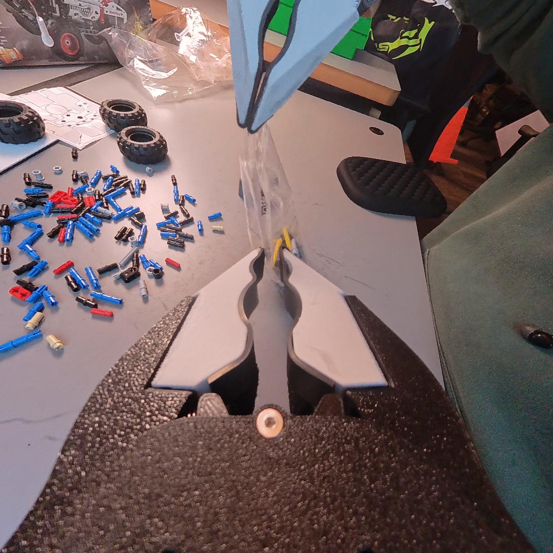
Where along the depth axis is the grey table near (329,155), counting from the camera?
Roughly 0.422 metres

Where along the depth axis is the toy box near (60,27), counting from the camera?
Roughly 0.363 metres

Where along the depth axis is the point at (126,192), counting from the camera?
Roughly 0.268 metres

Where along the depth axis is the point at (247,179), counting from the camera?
Roughly 0.148 metres

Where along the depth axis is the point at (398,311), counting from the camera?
Roughly 0.255 metres

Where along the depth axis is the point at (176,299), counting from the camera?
Roughly 0.209 metres

